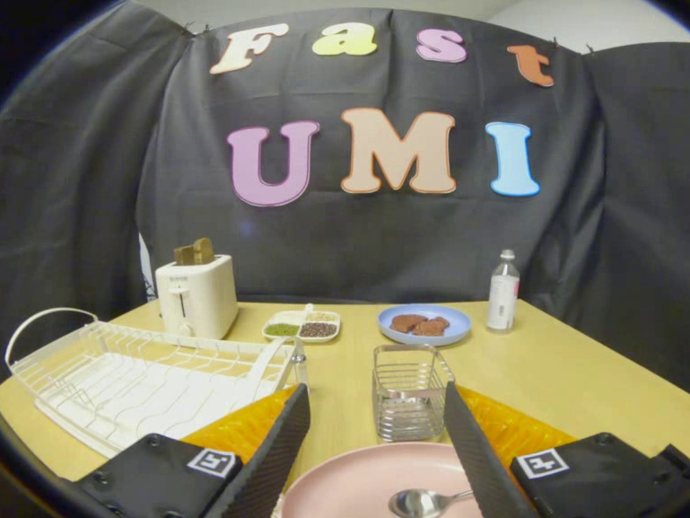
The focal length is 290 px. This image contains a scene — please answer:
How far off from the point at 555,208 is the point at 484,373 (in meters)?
0.758

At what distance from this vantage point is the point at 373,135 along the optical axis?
0.838 m

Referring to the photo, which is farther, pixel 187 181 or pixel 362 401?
pixel 187 181

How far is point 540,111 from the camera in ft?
2.542

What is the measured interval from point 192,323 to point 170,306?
0.057 m

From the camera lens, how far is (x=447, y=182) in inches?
33.46

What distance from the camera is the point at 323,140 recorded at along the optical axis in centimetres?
84.5

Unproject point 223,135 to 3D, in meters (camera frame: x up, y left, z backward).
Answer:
(0.470, 0.414, -0.834)

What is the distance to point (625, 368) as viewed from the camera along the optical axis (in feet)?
0.955

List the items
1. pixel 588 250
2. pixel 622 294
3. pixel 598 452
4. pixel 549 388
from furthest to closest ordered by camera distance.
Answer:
pixel 588 250 → pixel 622 294 → pixel 549 388 → pixel 598 452

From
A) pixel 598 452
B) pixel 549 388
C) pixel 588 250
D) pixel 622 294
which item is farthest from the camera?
pixel 588 250

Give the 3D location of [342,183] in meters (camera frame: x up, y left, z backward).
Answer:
(0.263, 0.013, -0.867)

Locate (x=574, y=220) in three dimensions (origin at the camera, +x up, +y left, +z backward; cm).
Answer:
(17.6, -79.8, -79.7)

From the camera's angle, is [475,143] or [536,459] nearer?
[536,459]

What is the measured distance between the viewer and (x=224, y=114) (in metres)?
0.820

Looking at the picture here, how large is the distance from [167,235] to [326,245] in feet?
1.848

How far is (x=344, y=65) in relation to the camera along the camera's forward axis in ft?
2.599

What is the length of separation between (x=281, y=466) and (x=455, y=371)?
0.397 metres

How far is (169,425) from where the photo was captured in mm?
243

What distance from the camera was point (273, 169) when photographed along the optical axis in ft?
2.831

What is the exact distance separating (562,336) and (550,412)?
0.308m

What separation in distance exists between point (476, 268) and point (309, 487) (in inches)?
33.47

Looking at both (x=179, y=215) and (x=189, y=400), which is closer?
(x=189, y=400)
